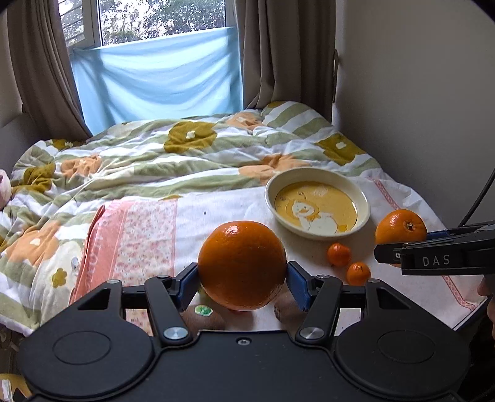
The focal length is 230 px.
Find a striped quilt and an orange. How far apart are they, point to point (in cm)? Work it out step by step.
Striped quilt: at (62, 180), depth ≈ 82.9 cm
Orange: at (241, 260), depth ≈ 12.6 cm
Offset in the image plane ≈ 86.9 cm
Depth offset = 82.9 - 12.6 = 70.3 cm
Straight-line distance = √(offset in the image plane² + depth offset²) = √(86.9² + 70.3²) = 111.8 cm
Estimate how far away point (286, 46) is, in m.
1.04
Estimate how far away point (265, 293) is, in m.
0.13
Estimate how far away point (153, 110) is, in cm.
140.3
